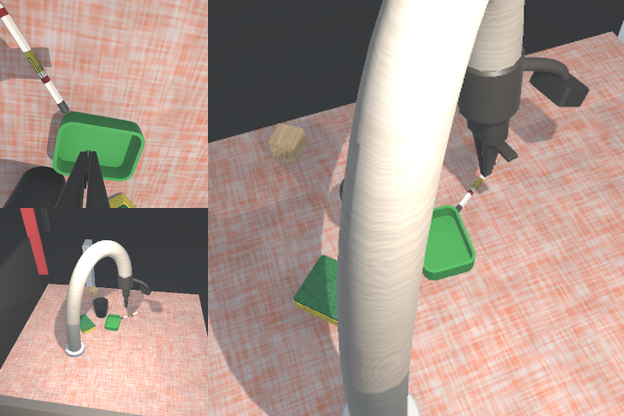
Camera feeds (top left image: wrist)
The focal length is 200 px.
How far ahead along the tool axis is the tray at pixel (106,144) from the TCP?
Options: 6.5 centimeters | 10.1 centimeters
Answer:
10.1 centimeters
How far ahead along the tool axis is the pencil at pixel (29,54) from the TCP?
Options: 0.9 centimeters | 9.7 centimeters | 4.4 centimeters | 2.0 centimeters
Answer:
9.7 centimeters
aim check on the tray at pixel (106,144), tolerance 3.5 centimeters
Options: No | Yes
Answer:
No
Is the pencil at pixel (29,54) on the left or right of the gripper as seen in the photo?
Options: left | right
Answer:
left
